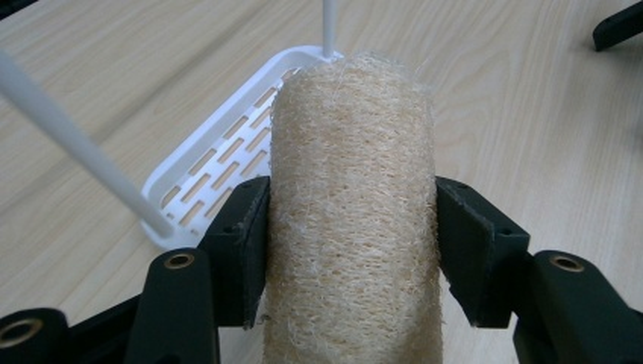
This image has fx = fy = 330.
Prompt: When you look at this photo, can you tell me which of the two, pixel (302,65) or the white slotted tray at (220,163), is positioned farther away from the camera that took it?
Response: pixel (302,65)

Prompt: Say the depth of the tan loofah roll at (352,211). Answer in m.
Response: 0.077 m

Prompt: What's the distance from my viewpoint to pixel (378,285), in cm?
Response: 7.4 cm

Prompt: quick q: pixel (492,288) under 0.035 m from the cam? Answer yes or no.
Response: no

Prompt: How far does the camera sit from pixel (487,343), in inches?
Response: 6.1 in

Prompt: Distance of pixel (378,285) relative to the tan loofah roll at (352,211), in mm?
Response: 18 mm

